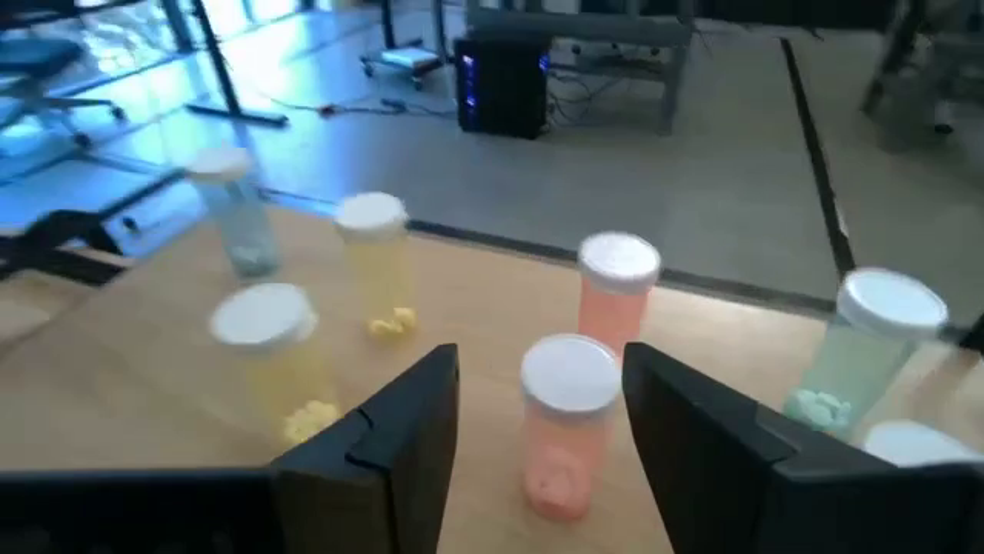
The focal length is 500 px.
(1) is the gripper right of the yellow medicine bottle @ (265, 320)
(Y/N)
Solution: Y
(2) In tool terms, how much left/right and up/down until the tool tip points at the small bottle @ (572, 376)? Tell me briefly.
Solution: The move is 0.7 centimetres right and 1.3 centimetres down.
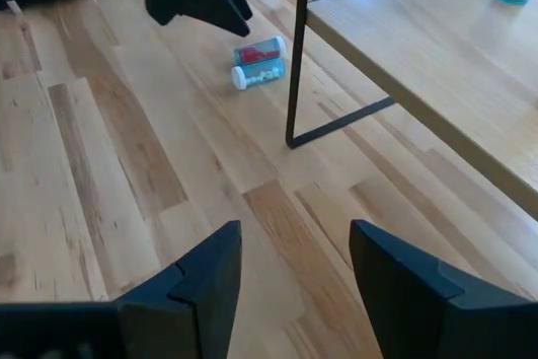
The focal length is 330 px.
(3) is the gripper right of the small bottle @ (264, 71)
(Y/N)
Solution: Y
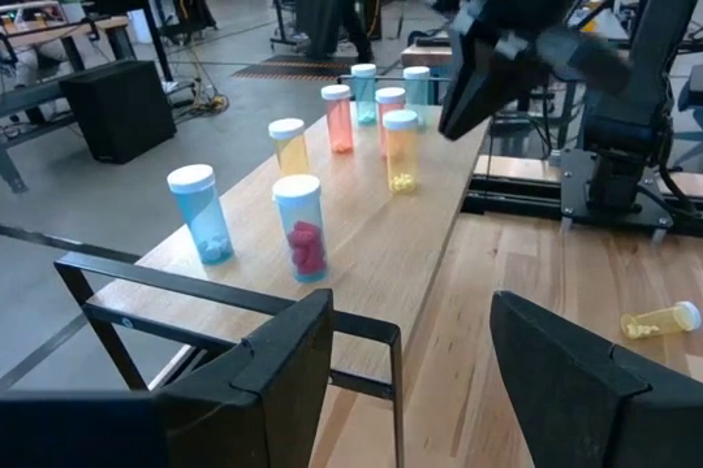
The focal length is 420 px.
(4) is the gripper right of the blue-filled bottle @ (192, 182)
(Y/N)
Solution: Y
